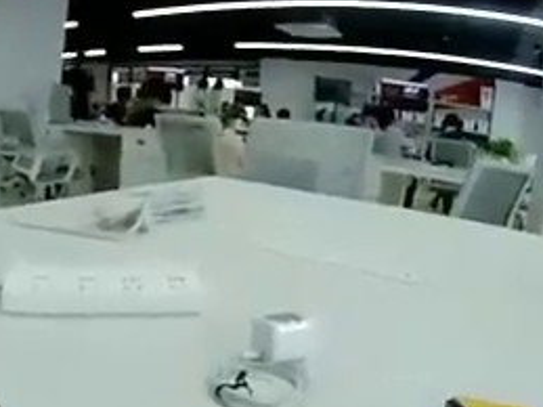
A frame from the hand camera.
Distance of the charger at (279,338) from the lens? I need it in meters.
About 0.350 meters from the camera.

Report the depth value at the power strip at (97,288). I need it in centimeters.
Roughly 40.9 centimeters.

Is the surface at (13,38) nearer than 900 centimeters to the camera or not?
Yes

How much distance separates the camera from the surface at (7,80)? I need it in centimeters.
The surface at (7,80) sits about 429.3 centimeters away.

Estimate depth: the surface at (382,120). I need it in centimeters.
I'd say 515.3 centimeters.

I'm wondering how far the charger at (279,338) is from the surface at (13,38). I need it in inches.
~211.1 inches

